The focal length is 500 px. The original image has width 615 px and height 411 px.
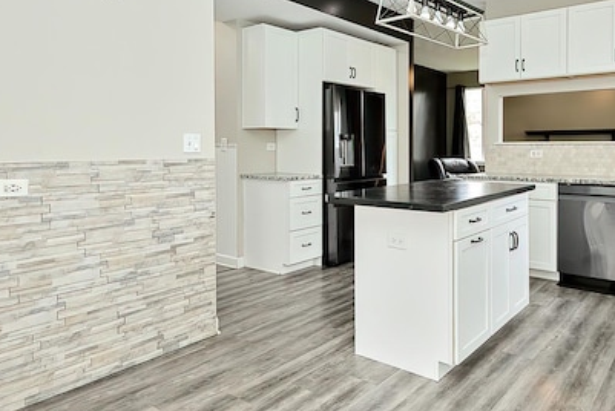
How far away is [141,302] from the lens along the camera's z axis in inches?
117

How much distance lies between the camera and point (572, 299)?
3.74 m

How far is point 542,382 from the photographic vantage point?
2.51m

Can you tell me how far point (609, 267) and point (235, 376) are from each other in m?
2.97

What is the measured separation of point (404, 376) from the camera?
2667 mm

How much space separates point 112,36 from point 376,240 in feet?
5.88

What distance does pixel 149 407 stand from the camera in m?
2.50

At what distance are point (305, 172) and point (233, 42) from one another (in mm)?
1498

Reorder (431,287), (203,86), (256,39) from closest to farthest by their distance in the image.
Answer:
(431,287)
(203,86)
(256,39)

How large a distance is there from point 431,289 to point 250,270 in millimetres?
2693

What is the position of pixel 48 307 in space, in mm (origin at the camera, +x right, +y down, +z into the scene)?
(-1227, 476, 2603)

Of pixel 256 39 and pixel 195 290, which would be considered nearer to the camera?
pixel 195 290

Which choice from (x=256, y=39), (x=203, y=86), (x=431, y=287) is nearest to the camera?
(x=431, y=287)

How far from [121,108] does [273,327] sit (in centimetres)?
167

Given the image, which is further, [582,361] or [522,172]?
[522,172]

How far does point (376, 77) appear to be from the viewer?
555 centimetres

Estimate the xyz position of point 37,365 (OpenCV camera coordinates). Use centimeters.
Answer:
(-126, 74, 259)

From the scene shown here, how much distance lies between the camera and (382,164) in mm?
5538

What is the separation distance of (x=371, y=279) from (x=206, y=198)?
1.17 meters

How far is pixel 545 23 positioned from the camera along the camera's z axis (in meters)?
4.33

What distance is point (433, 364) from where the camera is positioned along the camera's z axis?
2.61 metres

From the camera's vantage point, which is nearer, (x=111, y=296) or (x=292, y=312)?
(x=111, y=296)

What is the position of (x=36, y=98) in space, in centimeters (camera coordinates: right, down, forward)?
(-128, -52, 250)
